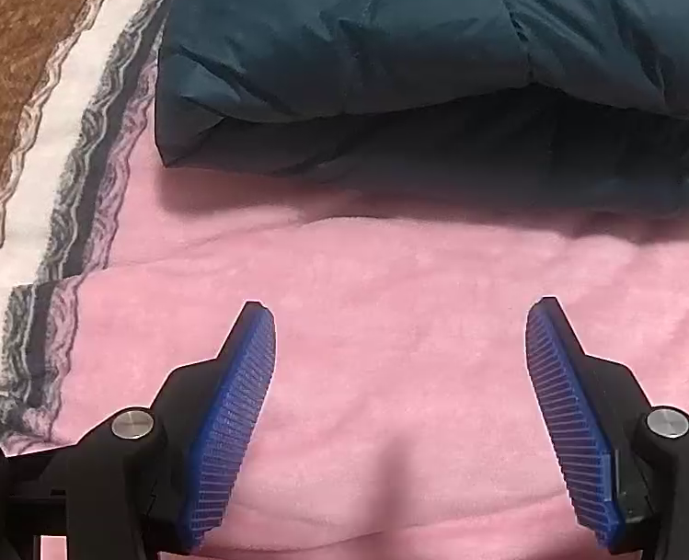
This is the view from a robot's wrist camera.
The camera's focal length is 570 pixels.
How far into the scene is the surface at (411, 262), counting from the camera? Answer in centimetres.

The depth is 24.0cm.

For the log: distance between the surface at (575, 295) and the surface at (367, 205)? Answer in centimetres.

Best guess: 10.1cm.

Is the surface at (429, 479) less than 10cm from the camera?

No.

